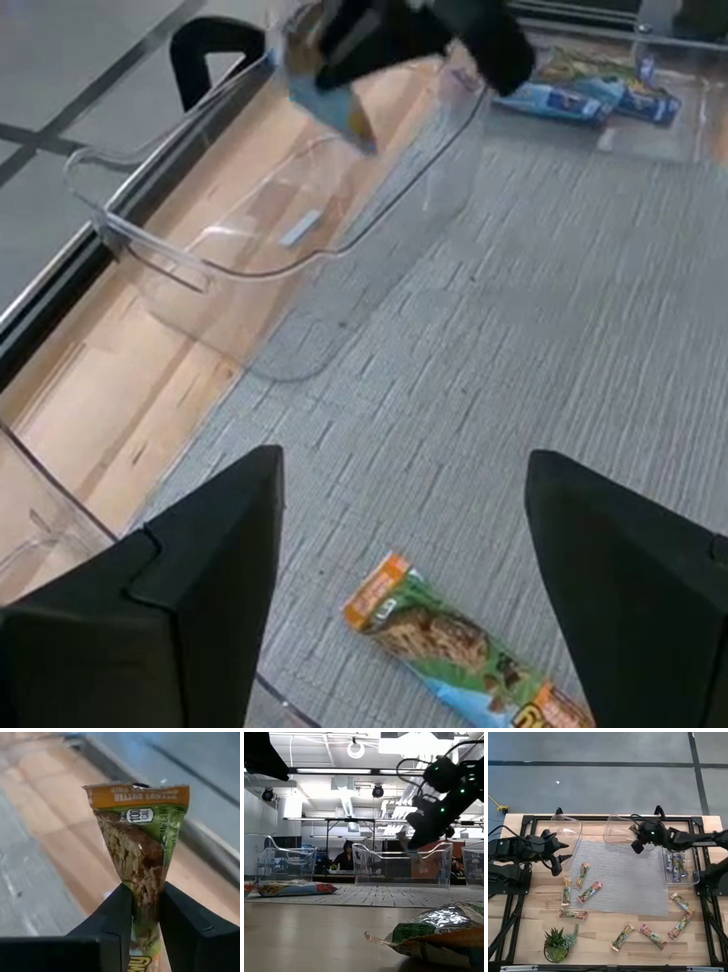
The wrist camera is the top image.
**Question:** What's the move from fingertips to the green-orange bar at (466, 652), per gripper axis in inches? Round it. Digits only. Use signs: + is left and down and forward.
**Answer:** [-1, 6, 5]

